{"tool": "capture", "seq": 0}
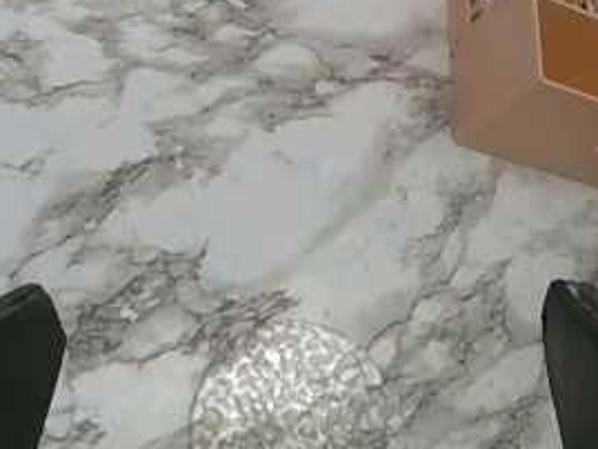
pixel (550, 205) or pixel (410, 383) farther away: pixel (550, 205)
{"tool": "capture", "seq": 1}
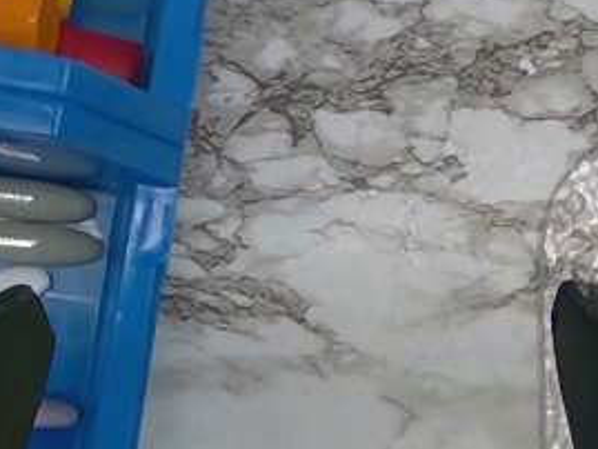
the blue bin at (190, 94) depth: 11.6in
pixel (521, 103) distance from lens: 14.8in
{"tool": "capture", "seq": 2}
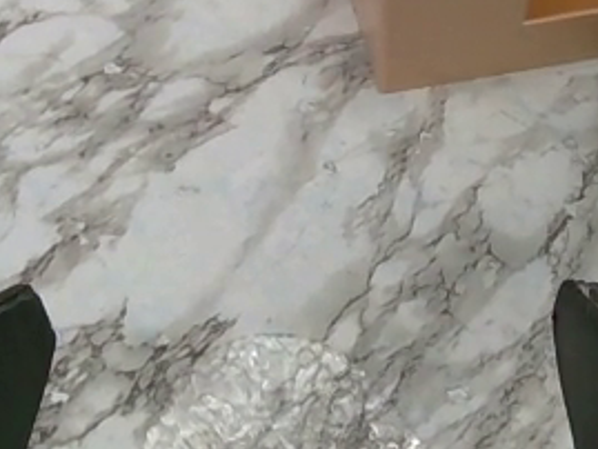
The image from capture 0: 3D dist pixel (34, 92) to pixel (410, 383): 9.9in
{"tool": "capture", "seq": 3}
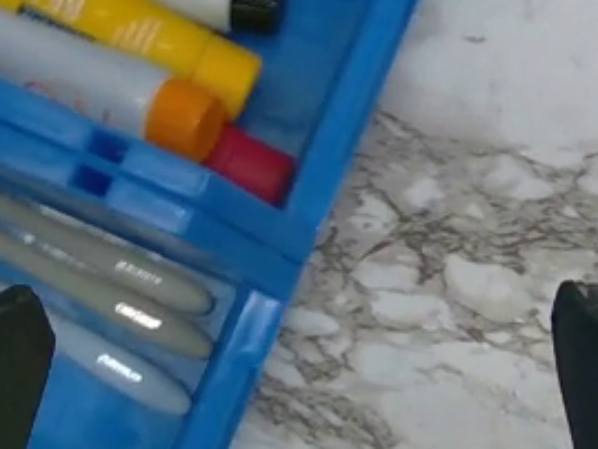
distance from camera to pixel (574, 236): 14.4in
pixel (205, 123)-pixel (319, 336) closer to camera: pixel (205, 123)
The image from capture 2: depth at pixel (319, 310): 17.4in
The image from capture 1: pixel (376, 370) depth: 14.1in
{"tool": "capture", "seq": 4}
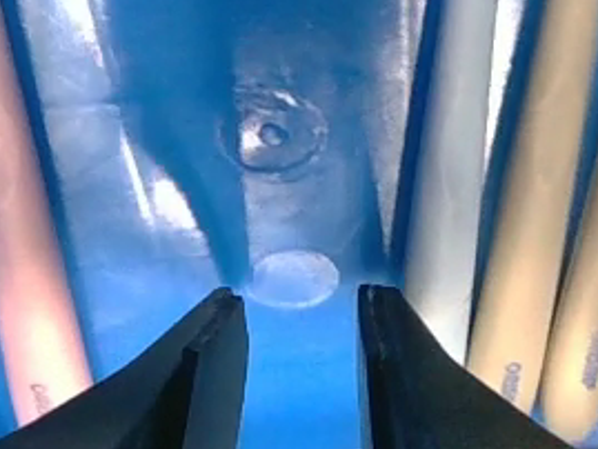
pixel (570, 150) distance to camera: 4.9in
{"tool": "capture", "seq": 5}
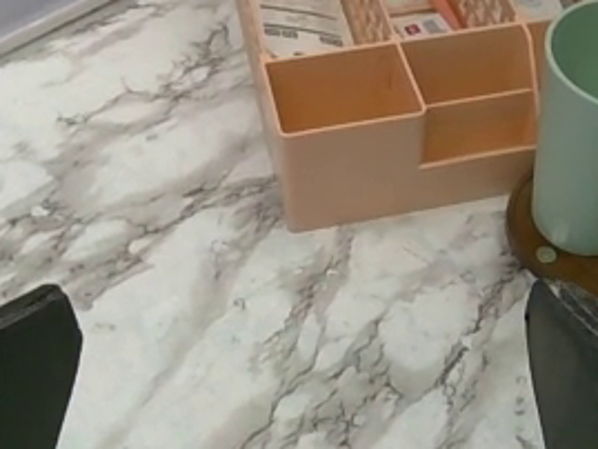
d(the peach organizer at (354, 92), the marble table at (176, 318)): 6.9in
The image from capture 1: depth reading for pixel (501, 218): 14.6in
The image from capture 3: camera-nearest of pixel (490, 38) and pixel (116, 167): pixel (116, 167)
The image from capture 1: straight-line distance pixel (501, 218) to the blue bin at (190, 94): 6.0in
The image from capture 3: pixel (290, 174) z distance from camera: 13.2in
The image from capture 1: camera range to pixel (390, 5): 14.5in
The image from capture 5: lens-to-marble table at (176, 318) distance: 20.1in
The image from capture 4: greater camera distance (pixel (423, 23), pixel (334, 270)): pixel (334, 270)
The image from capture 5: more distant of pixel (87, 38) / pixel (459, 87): pixel (87, 38)
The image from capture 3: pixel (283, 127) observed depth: 14.3in
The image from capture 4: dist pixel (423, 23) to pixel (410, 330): 1.6in
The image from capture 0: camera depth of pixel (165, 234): 17.6in
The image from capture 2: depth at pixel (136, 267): 18.1in
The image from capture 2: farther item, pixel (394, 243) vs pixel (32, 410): pixel (394, 243)
